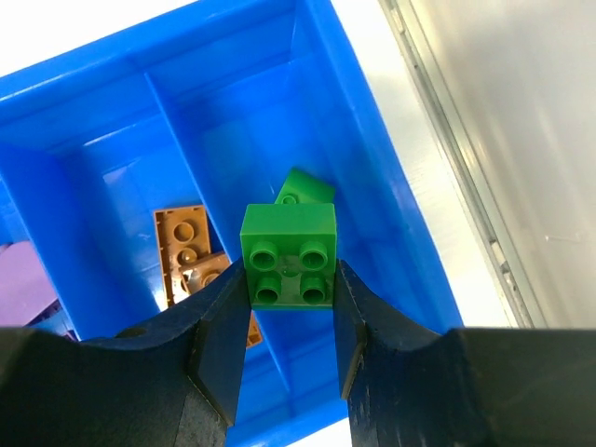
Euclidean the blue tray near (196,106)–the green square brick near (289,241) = 14.7 cm
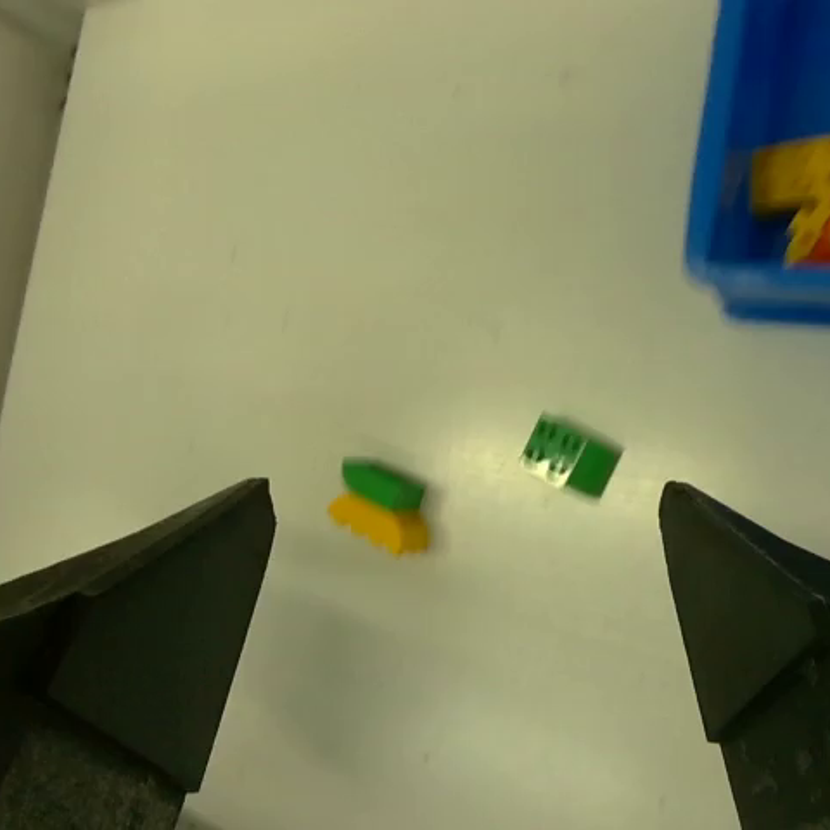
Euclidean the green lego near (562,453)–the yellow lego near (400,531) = 11.0 cm
